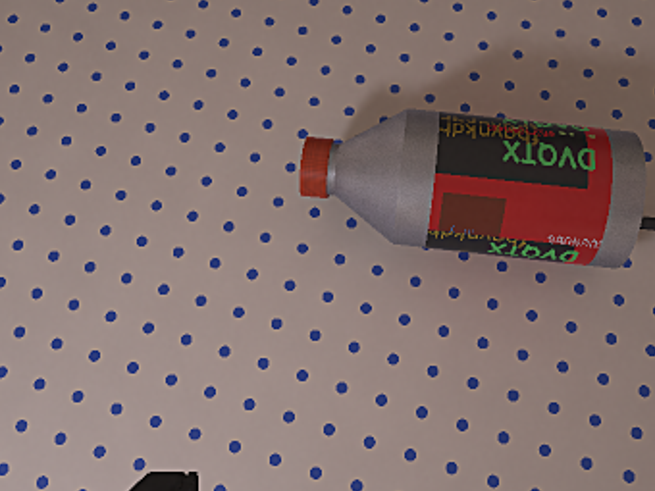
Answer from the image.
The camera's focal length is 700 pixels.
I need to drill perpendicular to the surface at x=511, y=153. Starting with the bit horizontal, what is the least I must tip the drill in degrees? about 81°
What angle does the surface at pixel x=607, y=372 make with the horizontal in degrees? about 0°
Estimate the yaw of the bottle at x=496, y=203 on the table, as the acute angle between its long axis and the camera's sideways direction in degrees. about 8°
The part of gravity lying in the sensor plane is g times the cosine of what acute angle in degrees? about 75°
